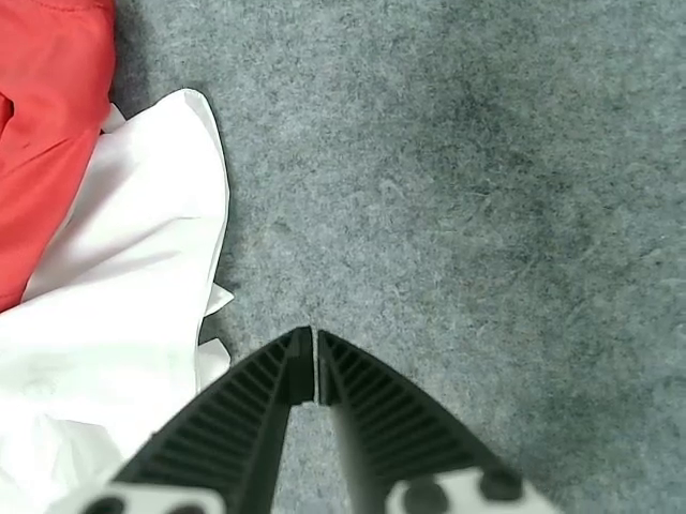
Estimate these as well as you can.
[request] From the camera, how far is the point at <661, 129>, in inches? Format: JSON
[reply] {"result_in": 9.6}
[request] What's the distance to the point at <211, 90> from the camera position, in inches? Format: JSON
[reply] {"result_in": 10.5}
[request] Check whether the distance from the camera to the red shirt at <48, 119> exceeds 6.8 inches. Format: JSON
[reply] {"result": true}
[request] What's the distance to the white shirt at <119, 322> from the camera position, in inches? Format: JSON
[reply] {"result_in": 9.2}
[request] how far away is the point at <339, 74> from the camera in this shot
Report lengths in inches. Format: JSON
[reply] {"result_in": 10.2}
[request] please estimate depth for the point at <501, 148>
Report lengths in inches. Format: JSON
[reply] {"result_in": 9.9}
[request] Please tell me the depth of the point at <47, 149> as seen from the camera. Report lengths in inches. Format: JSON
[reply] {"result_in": 8.8}
